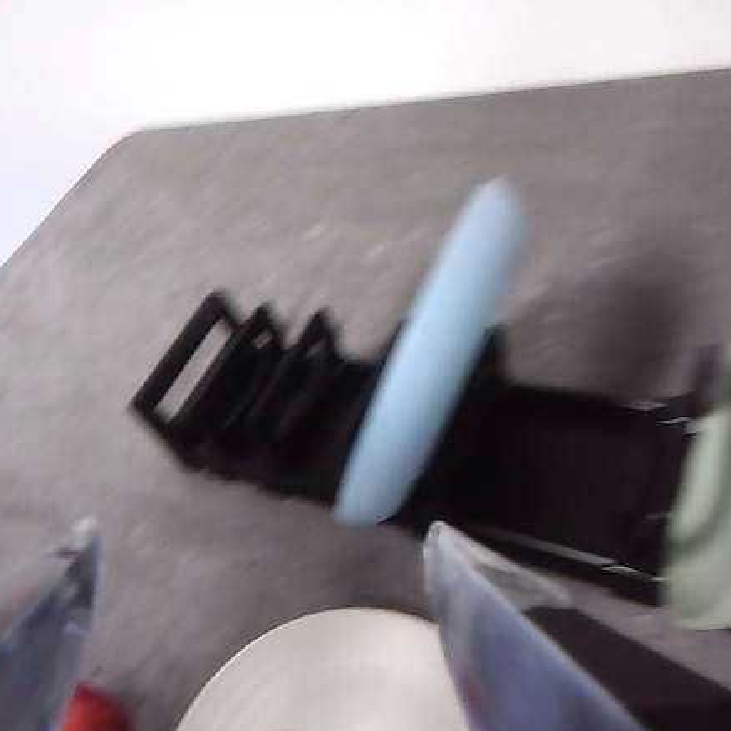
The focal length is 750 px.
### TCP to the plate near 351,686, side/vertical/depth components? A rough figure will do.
right by 5cm, down by 22cm, forward by 21cm

